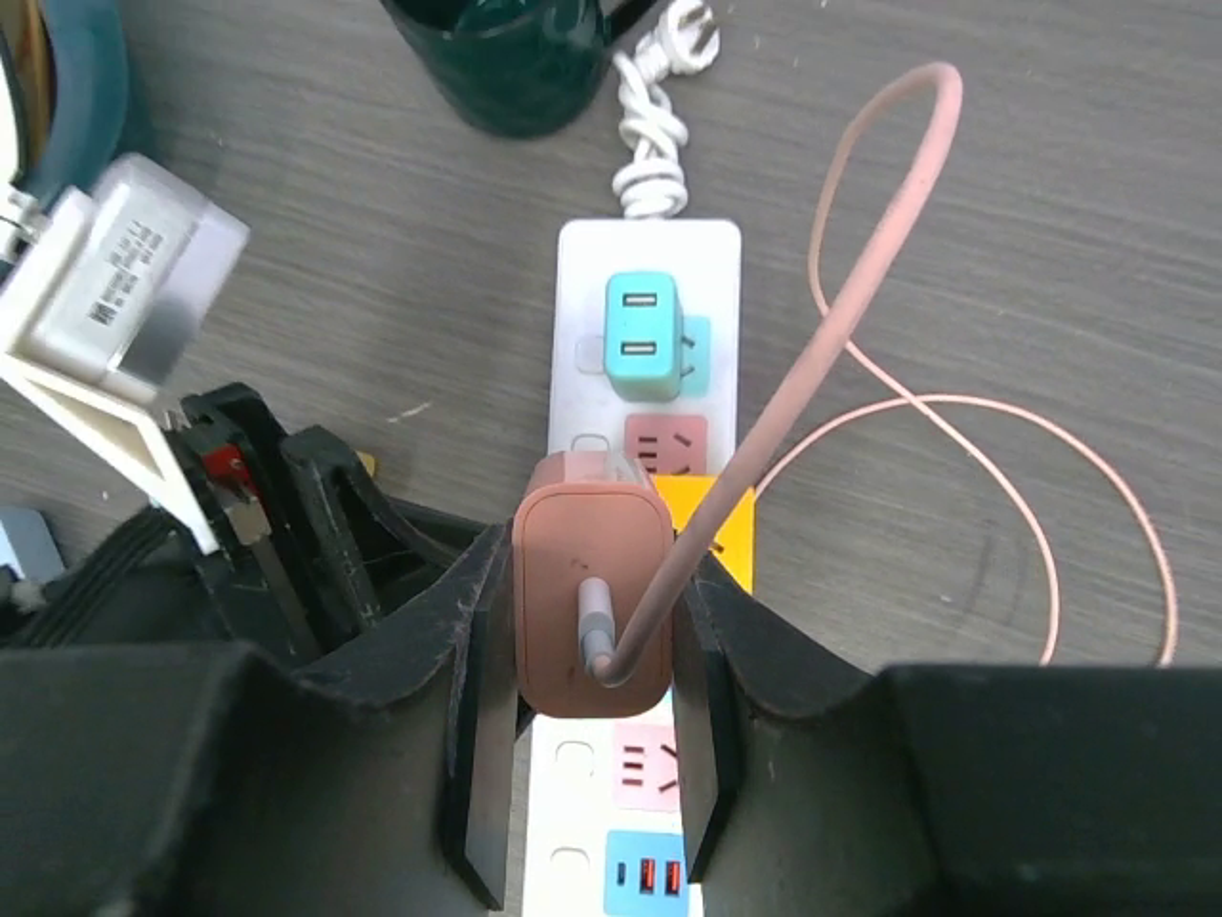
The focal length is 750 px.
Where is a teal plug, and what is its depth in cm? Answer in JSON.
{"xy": [642, 333], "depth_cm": 26.7}
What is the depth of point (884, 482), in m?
0.327
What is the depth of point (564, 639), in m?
0.128
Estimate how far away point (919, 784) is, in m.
0.034
